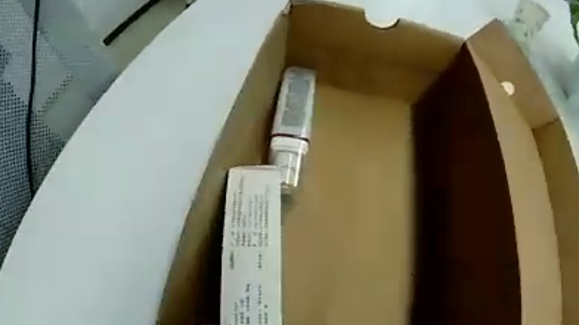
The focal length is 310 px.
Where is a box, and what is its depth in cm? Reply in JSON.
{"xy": [437, 222], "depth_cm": 21.4}
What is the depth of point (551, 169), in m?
0.242
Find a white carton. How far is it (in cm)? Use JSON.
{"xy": [250, 297], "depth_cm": 12.1}
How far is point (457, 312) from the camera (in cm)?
16.0
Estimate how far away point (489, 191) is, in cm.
16.2
